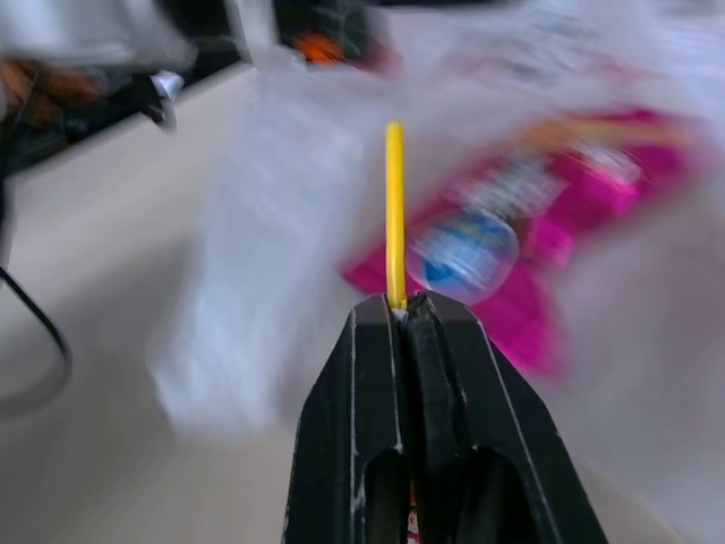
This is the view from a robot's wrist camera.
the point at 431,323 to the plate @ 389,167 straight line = plate not found
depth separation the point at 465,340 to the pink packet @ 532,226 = 12.2 cm
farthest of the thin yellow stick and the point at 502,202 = the point at 502,202
